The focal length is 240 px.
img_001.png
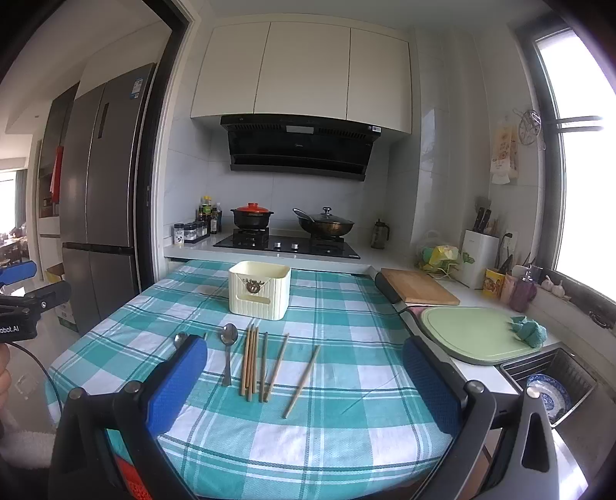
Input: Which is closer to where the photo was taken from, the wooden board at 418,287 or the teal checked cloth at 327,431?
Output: The teal checked cloth sits closer.
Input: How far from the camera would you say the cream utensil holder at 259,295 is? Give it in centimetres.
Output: I'd say 61.9 cm.
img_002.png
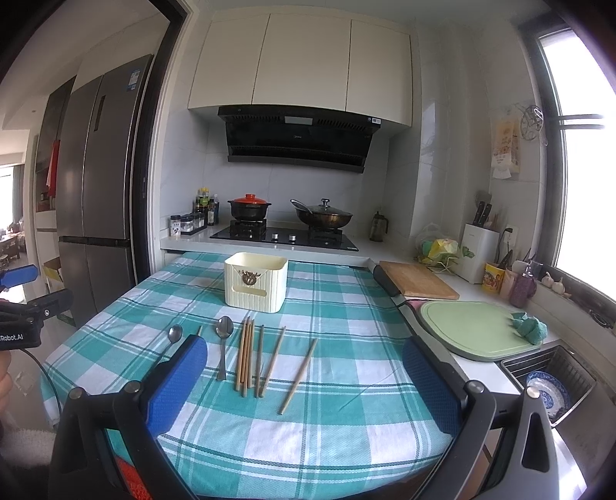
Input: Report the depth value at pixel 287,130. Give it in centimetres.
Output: I'd say 122.7 cm.
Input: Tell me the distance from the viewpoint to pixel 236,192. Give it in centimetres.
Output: Estimated at 151.9 cm.
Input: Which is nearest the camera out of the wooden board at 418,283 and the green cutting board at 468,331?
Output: It's the green cutting board.
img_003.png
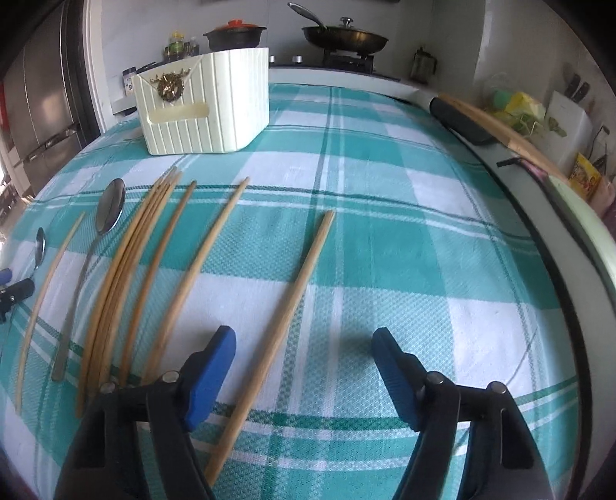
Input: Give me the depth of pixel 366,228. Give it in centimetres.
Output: I'd say 17.4 cm.
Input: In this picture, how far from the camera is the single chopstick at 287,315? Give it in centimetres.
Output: I'd estimate 12.7 cm.
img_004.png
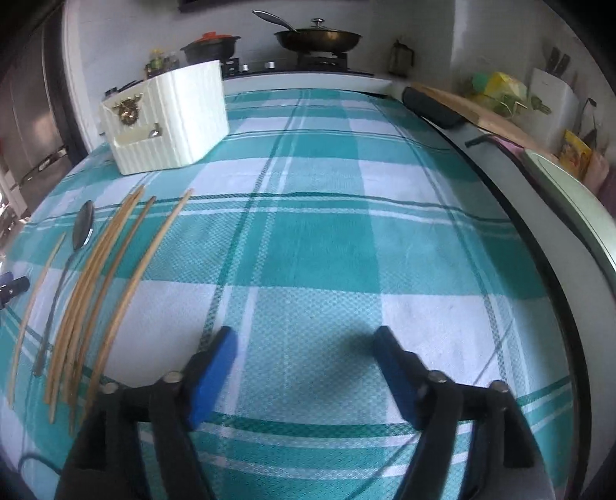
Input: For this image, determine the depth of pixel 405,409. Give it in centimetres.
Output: Looks like 6.2 cm.
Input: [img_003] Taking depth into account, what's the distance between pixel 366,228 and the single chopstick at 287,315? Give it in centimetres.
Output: About 9.2 cm.
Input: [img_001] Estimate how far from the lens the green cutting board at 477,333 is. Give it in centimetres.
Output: Somewhere near 46.7 cm.
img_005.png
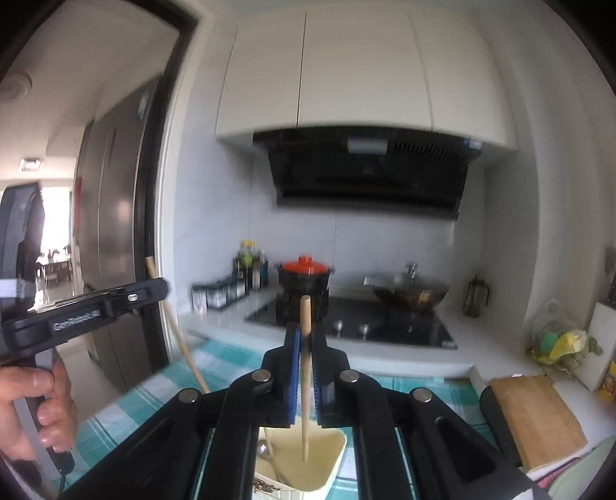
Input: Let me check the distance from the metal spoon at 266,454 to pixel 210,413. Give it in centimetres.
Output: approx 39.1 cm
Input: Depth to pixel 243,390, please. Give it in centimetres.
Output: Looks like 6.8 cm.
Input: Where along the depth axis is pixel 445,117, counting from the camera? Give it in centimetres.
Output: Somewhere near 60.8 cm.
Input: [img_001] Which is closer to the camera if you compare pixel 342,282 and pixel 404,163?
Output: The nearer one is pixel 342,282.
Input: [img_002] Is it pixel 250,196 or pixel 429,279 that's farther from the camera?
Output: It's pixel 250,196.
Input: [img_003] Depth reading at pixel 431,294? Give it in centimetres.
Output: Roughly 13.9 cm from the viewpoint.
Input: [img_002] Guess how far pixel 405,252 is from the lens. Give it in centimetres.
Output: It's 115.2 cm away.
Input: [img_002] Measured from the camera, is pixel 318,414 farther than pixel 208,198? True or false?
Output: False
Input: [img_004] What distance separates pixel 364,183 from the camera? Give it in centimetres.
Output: Its depth is about 21.0 cm.
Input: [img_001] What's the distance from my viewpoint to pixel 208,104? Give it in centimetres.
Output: Around 102.3 cm.
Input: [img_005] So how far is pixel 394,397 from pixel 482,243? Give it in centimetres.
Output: 122.9 cm
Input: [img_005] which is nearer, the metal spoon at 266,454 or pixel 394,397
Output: I'd say pixel 394,397.
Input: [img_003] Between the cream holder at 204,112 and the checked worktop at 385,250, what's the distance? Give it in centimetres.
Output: Approximately 23.1 cm.
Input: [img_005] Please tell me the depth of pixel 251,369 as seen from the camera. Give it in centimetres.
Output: Maybe 62.3 cm.
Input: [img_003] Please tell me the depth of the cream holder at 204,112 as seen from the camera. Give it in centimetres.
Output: Somewhere near 20.1 cm.
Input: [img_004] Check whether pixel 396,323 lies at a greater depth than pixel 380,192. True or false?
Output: False
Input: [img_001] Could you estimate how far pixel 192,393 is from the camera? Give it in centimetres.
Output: 33.9 cm.
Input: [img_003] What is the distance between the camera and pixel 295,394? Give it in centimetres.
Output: I'd estimate 10.2 cm.
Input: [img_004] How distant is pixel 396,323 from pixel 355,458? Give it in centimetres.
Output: ~7.6 cm
